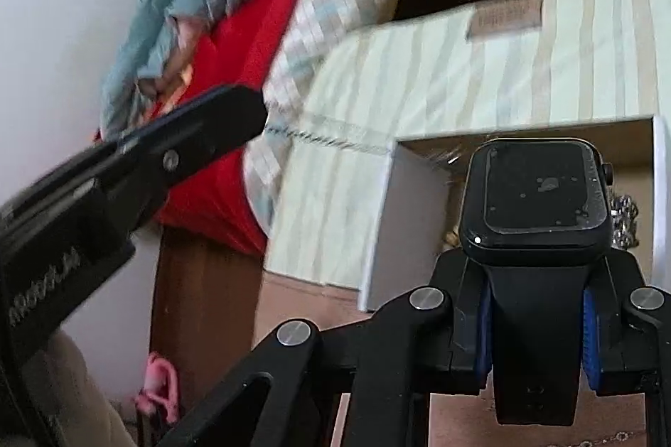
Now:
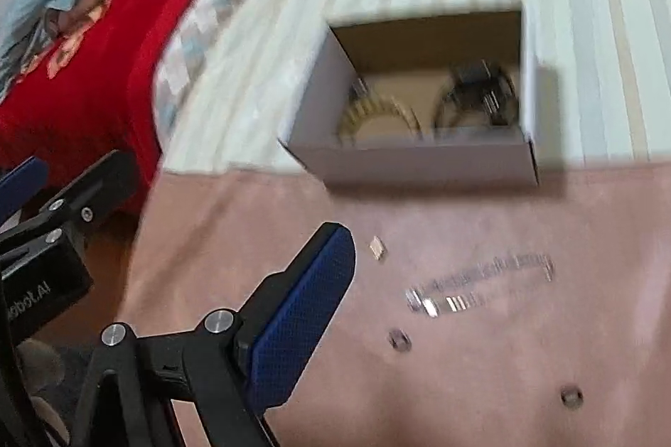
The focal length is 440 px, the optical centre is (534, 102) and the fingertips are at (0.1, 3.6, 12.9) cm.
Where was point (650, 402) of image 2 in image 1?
out of view
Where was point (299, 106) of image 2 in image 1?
[374, 259]
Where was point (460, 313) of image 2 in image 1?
out of view
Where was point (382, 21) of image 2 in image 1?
[464, 134]
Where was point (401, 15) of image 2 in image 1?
[484, 132]
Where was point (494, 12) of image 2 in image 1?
[615, 120]
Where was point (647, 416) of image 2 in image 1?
out of view
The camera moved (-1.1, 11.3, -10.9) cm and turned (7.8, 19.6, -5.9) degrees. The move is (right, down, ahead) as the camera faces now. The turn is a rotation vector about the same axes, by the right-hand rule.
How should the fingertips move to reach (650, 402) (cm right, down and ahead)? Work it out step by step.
In image 1: out of view, so can't triangulate
Depth by eye: about 22.3 cm
Right of the camera: about 7.3 cm
Down from the camera: about 19.0 cm
From the fingertips = (right, down, depth) - fingertips = (7.3, 19.0, 22.3) - (0.1, 3.6, 12.9) = (7.2, 15.4, 9.4) cm
Between the fingers? no
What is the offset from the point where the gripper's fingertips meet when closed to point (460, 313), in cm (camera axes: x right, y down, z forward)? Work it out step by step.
In image 1: out of view, so can't triangulate
Depth by eye: about 27.0 cm
Right of the camera: about -5.0 cm
Down from the camera: about 14.3 cm
From the fingertips = (right, down, depth) - fingertips = (-5.0, 14.3, 27.0) - (0.1, 3.6, 12.9) = (-5.1, 10.7, 14.1) cm
Between the fingers? no
